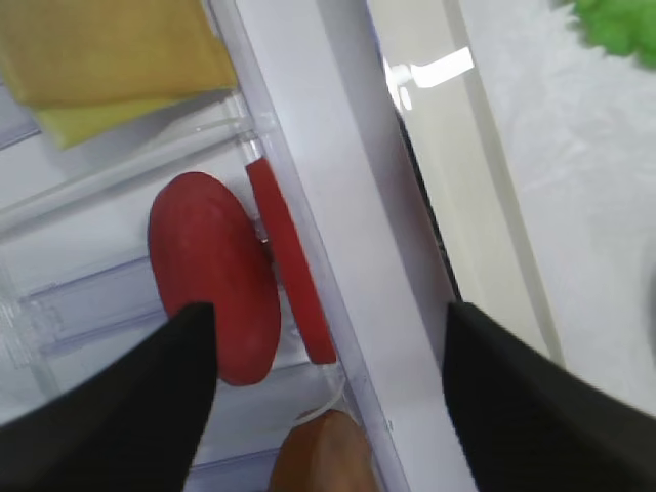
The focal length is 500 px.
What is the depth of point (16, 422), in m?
0.069
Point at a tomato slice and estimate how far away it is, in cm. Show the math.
Location: (208, 255)
Edge pixels: (175, 179), (256, 382)
Apparent size = sqrt((256 - 175)^2 + (382 - 179)^2) = 219 px
True size: about 8.1 cm
Depth = focal length * true size / apparent size = 500 * 8.1 / 219 = 18.5 cm
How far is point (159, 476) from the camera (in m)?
0.086
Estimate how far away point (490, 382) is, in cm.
9.2
